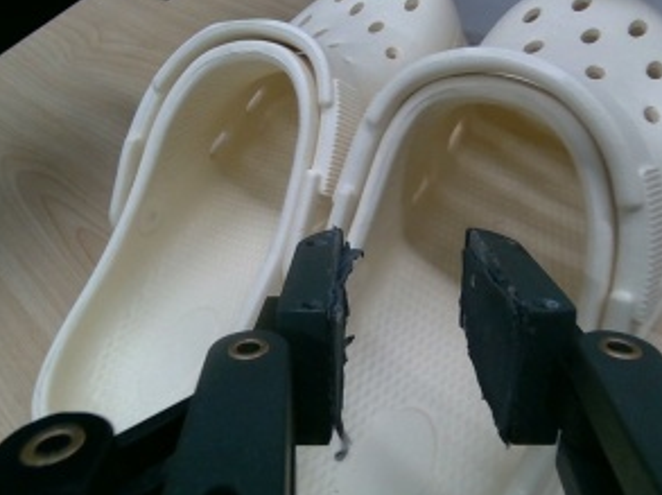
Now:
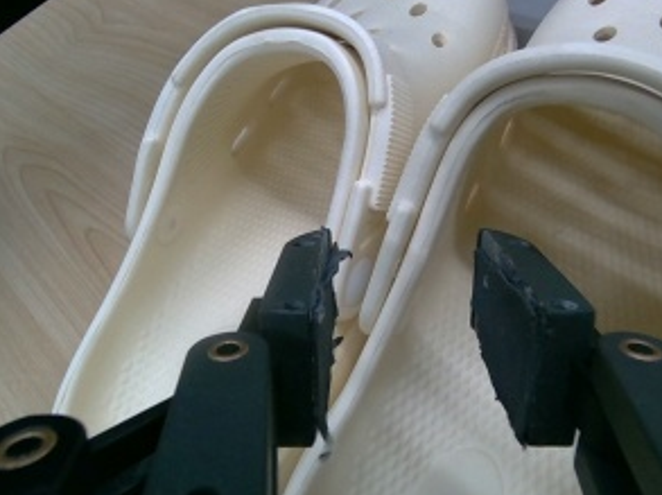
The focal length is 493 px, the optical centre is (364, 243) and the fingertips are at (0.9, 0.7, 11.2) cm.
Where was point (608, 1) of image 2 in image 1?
[539, 19]
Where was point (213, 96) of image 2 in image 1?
[189, 100]
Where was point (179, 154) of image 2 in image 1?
[158, 152]
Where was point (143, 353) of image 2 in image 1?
[123, 332]
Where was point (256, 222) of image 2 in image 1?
[231, 217]
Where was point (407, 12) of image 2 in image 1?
[366, 29]
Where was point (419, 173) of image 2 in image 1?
[357, 160]
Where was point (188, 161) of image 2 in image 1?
[167, 158]
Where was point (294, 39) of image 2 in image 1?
[256, 49]
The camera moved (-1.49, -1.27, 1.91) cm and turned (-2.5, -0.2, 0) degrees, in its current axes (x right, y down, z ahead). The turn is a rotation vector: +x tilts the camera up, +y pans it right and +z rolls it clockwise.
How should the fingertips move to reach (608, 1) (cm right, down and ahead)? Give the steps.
In image 1: (539, 19)
Lens distortion: small
With the camera's turn undone = (539, 19) rotated by (2.5, 0.2, 0) degrees = (545, -8)
Shift in x = 545 - 608 = -63 px
Pixels from centre = 545 - 364 = 181 px
Depth = (focal length * move right - pixels from centre * move ahead) / shift = (493 * (-1.49) - 181 * 1.91) / (-63) = (-734.57 - 345.71) / (-63) = -1080.28 / (-63) = 17.1 cm
Right of the camera ~ 8.6 cm
Down from the camera ~ -8.5 cm
Offset = (right, down, depth) - fingertips = (8.6, -8.5, 17.1) - (0.9, 0.7, 11.2) = (7.7, -9.2, 5.9) cm
Between the fingers? no
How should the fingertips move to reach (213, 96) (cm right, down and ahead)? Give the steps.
In image 1: (189, 100)
Lens distortion: small
With the camera's turn undone = (189, 100) rotated by (2.5, 0.2, 0) degrees = (189, 77)
Shift in x = 189 - 213 = -24 px
Pixels from centre = 189 - 364 = -175 px
Depth = (focal length * move right - pixels from centre * move ahead) / shift = (493 * (-1.49) - (-175) * 1.91) / (-24) = (-734.57 - (-334.25)) / (-24) = -400.32 / (-24) = 16.7 cm
Right of the camera = (x - centre x) * depth / focal length = (213 - 364) * 16.7 / 493 = -5.1 cm
Down from the camera = (y - centre y) * depth / focal length = (96 - 243) * 16.7 / 493 = -5.0 cm
Offset = (right, down, depth) - fingertips = (-5.1, -5.0, 16.7) - (0.9, 0.7, 11.2) = (-6.0, -5.7, 5.5) cm
Between the fingers? no
